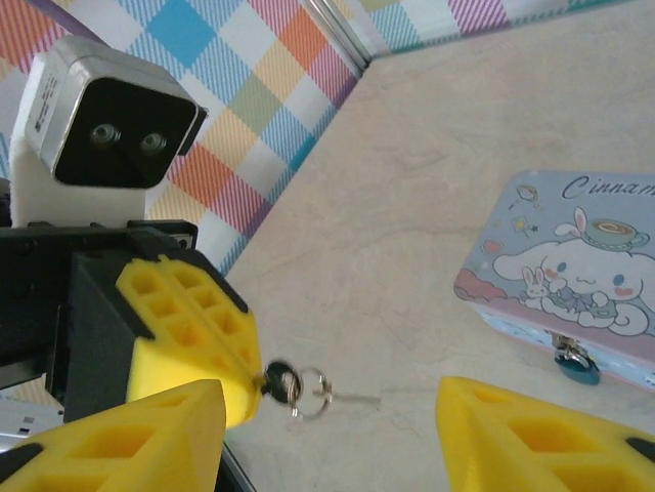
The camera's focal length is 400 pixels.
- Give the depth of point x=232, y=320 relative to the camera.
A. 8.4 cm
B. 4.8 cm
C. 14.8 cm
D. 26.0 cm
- C
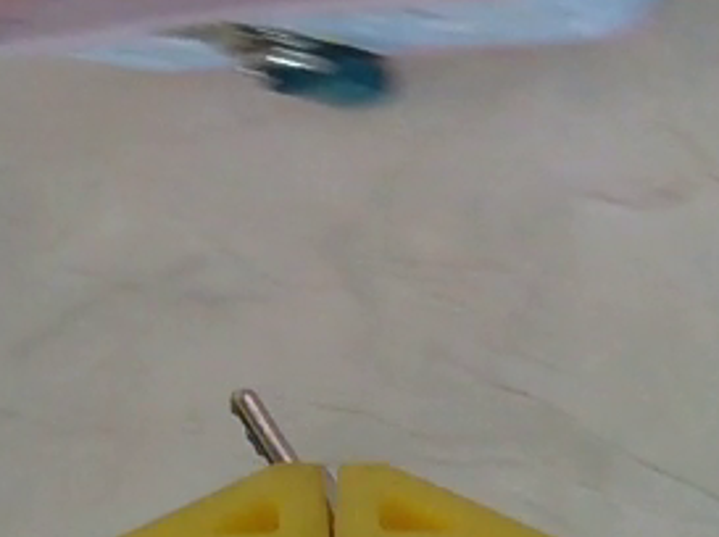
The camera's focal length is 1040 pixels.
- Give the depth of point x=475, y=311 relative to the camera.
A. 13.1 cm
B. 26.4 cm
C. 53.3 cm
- B
